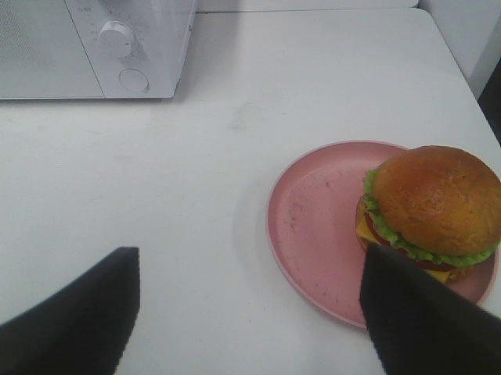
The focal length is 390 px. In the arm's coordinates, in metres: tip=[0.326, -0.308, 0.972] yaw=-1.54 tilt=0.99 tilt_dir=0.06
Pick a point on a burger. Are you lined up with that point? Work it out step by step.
Burger: at (430, 212)
Where the gripper would land if lowered vertically: below the picture
Error right in the picture ~ 0.141 m
Error up in the picture ~ 0.111 m
Picture right, in the arm's axes = (cos(yaw), sin(yaw)) = (cos(-1.54), sin(-1.54)) = (0.031, -1.000)
Picture up, in the arm's axes = (-sin(yaw), cos(yaw)) = (1.000, 0.031)
Move = error right * picture right + error up * picture up = 0.141 * (0.031, -1.000) + 0.111 * (1.000, 0.031) = (0.115, -0.138) m
Target = tip + move = (0.326, -0.308) + (0.115, -0.138) = (0.441, -0.446) m
Distance to move = sqrt(0.115**2 + (-0.138)**2) = 0.180 m
Lined up (within 0.02 m)? 0.180 >= 0.02, so no
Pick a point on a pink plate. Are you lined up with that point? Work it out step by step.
Pink plate: at (313, 219)
Where the gripper would land if lowered vertically: below the picture
Error right in the picture ~ 0.062 m
Error up in the picture ~ 0.149 m
Picture right, in the arm's axes = (cos(yaw), sin(yaw)) = (cos(-1.54), sin(-1.54)) = (0.031, -1.000)
Picture up, in the arm's axes = (-sin(yaw), cos(yaw)) = (1.000, 0.031)
Move = error right * picture right + error up * picture up = 0.062 * (0.031, -1.000) + 0.149 * (1.000, 0.031) = (0.151, -0.057) m
Target = tip + move = (0.326, -0.308) + (0.151, -0.057) = (0.477, -0.365) m
Distance to move = sqrt(0.151**2 + (-0.057)**2) = 0.161 m
Lined up (within 0.02 m)? 0.161 >= 0.02, so no
